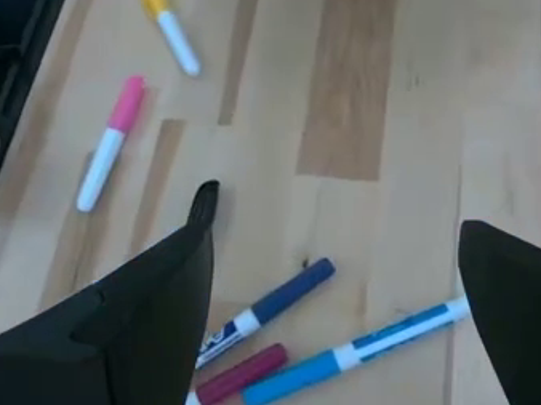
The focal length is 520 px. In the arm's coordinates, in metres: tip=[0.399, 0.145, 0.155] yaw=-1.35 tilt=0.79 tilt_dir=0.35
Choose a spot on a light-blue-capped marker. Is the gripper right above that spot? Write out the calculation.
Light-blue-capped marker: pixel (336, 360)
Going straight down, the gripper lands at: (348, 319)
Gap right in the image ≈ -0.007 m
Gap up in the image ≈ -0.020 m
Image right, in the arm's axes = (cos(yaw), sin(yaw)) = (cos(-1.35), sin(-1.35)) = (0.219, -0.976)
Image up, in the arm's axes = (-sin(yaw), cos(yaw)) = (0.976, 0.219)
Move = gap right × image right + gap up × image up = -0.007 × (0.219, -0.976) + (-0.020) × (0.976, 0.219) = (-0.021, 0.002) m
Goal = tip + move = (0.399, 0.145) + (-0.021, 0.002) = (0.378, 0.147) m
Length of the move = √((-0.021)² + 0.002²) = 0.021 m
Lined up (within 0.02 m)? 0.021 ≥ 0.02, so no
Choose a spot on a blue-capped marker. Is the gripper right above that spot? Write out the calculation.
Blue-capped marker: pixel (276, 303)
Going straight down, the gripper lands at: (348, 319)
Gap right in the image ≈ -0.035 m
Gap up in the image ≈ 0.007 m
Image right, in the arm's axes = (cos(yaw), sin(yaw)) = (cos(-1.35), sin(-1.35)) = (0.219, -0.976)
Image up, in the arm's axes = (-sin(yaw), cos(yaw)) = (0.976, 0.219)
Move = gap right × image right + gap up × image up = -0.035 × (0.219, -0.976) + 0.007 × (0.976, 0.219) = (-0.001, 0.036) m
Goal = tip + move = (0.399, 0.145) + (-0.001, 0.036) = (0.398, 0.181) m
Length of the move = √((-0.001)² + 0.036²) = 0.036 m
Lined up (within 0.02 m)? 0.036 ≥ 0.02, so no
